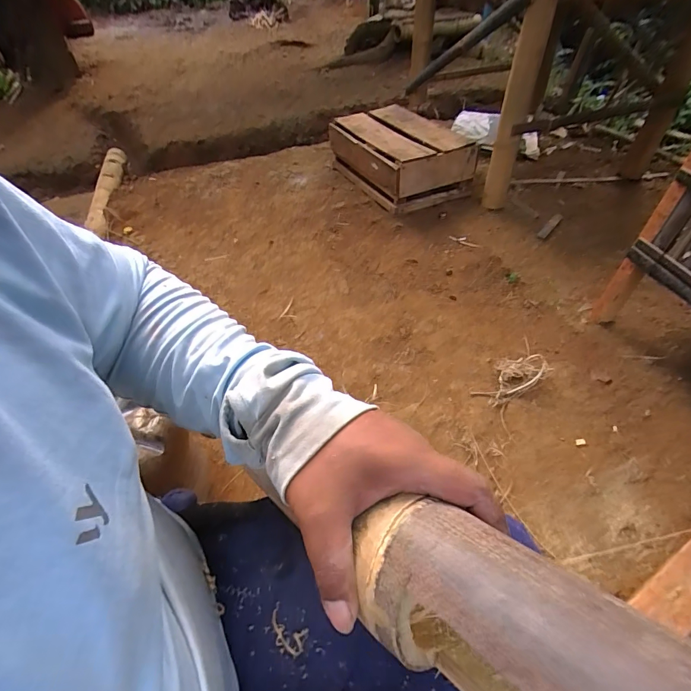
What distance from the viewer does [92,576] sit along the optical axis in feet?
0.534

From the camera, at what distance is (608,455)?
2.680ft

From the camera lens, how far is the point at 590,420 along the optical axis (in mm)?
871

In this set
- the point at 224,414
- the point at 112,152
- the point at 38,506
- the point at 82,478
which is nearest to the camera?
the point at 38,506

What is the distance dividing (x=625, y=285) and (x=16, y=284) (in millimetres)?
1183

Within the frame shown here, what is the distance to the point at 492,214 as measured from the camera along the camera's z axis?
4.728 ft

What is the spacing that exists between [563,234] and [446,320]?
620 mm

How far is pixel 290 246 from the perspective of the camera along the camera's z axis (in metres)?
1.405

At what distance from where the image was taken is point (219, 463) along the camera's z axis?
820 mm

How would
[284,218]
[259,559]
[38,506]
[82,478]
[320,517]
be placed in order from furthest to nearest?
[284,218] > [259,559] > [320,517] > [82,478] > [38,506]

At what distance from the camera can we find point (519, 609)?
15.2cm

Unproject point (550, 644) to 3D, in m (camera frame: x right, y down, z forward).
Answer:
(0.073, 0.107, 0.140)

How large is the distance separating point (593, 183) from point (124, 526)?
195.5 centimetres

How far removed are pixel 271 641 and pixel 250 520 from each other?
0.095 meters

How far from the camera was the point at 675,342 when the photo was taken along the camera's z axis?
102.1 cm

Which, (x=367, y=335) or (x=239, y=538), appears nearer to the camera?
(x=239, y=538)

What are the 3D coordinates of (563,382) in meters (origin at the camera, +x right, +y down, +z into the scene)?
(0.521, 0.087, 0.932)

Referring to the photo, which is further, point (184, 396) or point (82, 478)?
point (184, 396)

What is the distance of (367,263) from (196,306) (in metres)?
1.025

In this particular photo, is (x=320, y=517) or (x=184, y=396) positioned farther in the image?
(x=184, y=396)

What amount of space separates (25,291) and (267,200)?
159.3 centimetres

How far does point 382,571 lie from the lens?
0.194 metres

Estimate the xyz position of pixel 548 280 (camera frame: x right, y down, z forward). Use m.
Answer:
(0.619, -0.198, 1.188)
